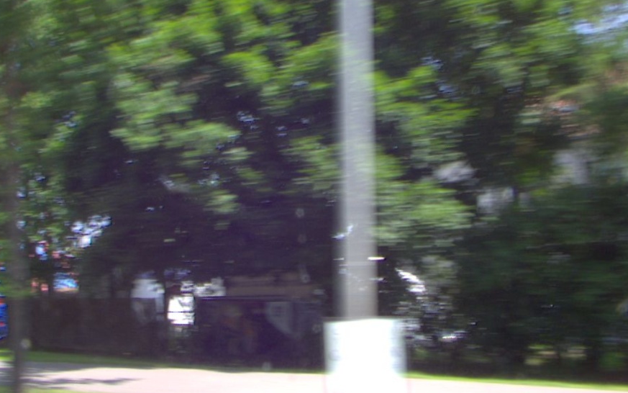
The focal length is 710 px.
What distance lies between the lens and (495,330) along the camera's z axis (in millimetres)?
16791

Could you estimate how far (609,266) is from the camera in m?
14.3

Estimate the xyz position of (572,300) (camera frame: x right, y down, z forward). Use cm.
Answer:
(515, 203, 1462)

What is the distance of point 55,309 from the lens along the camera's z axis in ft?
81.5

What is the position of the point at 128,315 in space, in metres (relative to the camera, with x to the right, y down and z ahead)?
(-6.33, 3.85, 23.37)

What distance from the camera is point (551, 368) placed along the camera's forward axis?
16.5 m

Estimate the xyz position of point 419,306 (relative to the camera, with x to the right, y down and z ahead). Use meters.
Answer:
(2.66, 2.69, 18.07)

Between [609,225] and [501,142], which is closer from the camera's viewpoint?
[609,225]

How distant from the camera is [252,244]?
1483 centimetres

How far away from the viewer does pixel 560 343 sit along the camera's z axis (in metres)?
16.7

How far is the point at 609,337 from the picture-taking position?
1380cm

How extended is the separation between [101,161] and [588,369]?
39.9 ft

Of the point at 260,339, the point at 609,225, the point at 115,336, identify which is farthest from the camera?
the point at 115,336

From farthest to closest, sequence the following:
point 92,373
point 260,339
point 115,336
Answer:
point 115,336
point 260,339
point 92,373

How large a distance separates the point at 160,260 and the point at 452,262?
6445 millimetres

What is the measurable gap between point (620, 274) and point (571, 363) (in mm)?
2946

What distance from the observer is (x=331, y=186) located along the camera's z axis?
1229 cm

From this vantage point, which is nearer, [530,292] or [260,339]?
[530,292]

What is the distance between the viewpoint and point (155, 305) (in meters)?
22.9

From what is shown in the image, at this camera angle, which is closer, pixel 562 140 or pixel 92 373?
pixel 92 373

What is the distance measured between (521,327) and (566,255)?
2.11 metres

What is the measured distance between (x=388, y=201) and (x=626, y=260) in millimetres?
4861

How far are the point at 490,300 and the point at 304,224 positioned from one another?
5.08 metres
